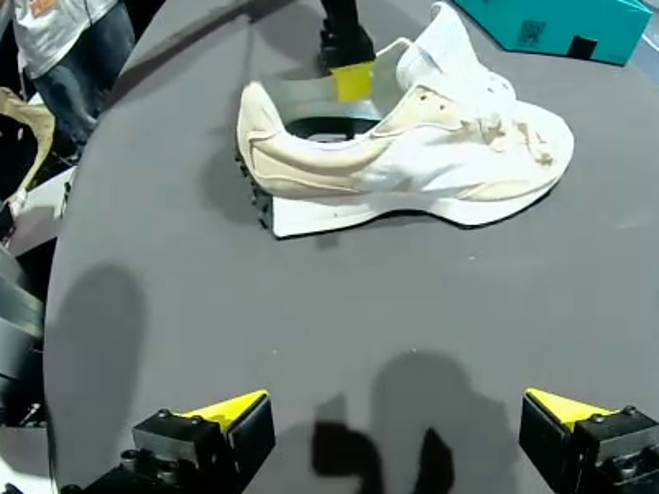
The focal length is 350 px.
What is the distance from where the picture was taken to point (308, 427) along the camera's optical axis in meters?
0.21

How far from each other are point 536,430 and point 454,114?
0.625ft

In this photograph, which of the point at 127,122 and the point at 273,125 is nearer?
the point at 273,125

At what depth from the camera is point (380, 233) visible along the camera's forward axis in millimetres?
277

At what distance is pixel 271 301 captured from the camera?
0.848ft

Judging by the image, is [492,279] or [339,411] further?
[492,279]

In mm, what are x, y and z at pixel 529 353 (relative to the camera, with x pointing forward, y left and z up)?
(216, -145, -78)

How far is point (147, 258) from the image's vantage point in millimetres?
290

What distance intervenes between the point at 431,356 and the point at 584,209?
0.709ft

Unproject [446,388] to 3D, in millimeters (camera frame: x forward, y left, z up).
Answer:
(213, -77, -96)

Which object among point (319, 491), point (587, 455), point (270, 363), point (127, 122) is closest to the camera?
point (587, 455)

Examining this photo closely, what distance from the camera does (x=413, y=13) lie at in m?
0.48

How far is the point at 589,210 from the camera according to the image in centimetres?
27.0

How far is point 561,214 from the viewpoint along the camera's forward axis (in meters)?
0.27

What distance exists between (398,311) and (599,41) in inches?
22.64

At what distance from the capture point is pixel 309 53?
0.43 m

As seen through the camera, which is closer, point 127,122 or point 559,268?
point 559,268

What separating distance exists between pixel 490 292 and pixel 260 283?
178 millimetres

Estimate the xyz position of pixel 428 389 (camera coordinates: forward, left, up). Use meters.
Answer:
(0.214, -0.065, -0.097)

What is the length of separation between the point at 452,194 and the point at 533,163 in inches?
3.02

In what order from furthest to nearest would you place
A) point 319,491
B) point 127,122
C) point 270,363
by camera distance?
point 127,122 > point 270,363 > point 319,491

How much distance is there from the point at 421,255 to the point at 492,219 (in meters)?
0.07

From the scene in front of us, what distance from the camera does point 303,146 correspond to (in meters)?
0.21
